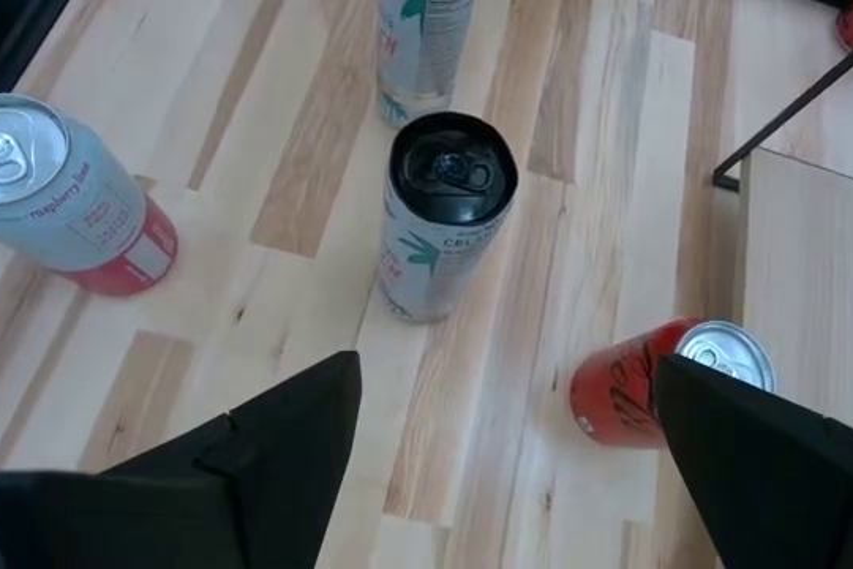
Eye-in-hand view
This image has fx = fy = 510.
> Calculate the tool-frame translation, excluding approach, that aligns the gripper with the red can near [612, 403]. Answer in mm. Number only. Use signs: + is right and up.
[+73, -106]
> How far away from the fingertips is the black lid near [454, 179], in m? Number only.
0.122
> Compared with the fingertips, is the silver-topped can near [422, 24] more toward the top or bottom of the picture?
top
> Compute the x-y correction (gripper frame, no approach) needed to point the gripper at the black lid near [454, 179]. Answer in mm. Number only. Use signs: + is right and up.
[-14, +23]
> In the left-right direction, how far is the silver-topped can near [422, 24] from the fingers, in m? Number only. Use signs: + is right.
-0.034
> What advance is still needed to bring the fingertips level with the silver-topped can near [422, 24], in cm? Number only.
23.3
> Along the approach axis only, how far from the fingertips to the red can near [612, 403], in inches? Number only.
5.9
